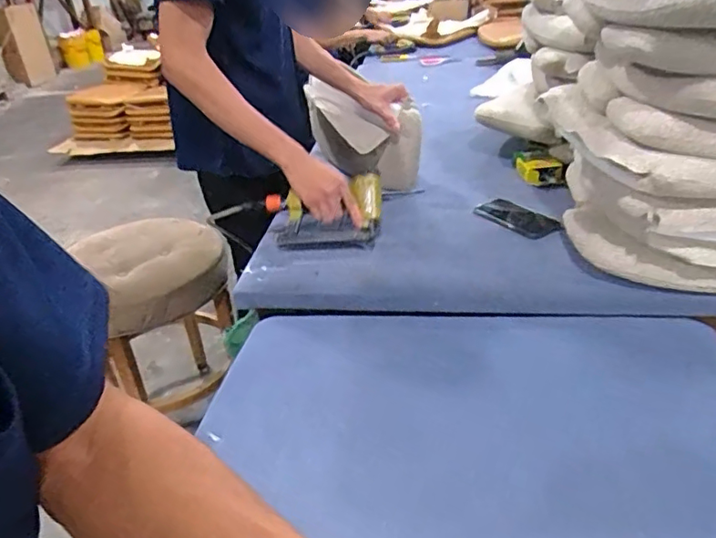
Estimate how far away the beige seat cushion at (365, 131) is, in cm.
130.4
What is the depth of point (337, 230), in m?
1.03
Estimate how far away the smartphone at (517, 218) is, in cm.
110.4
